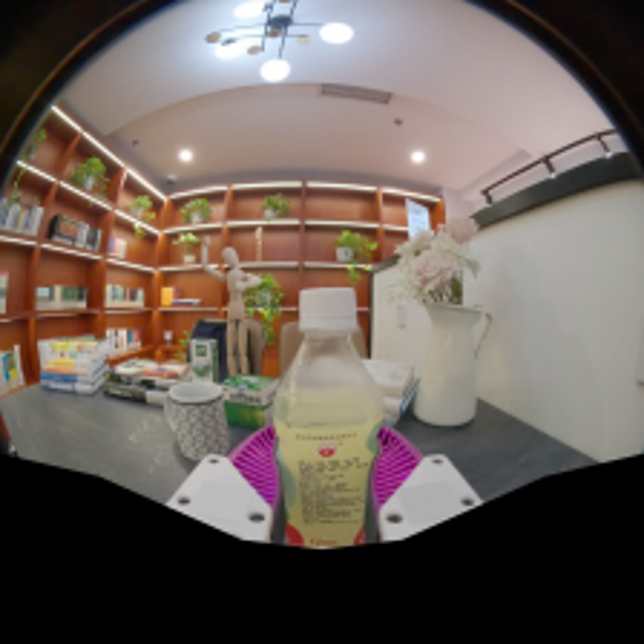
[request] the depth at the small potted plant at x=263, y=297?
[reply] about 7.8 ft
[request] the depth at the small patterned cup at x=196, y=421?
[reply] about 0.9 ft
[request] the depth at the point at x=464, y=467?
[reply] about 0.8 ft
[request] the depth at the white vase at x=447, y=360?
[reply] about 1.3 ft
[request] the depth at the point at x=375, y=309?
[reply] about 4.7 ft
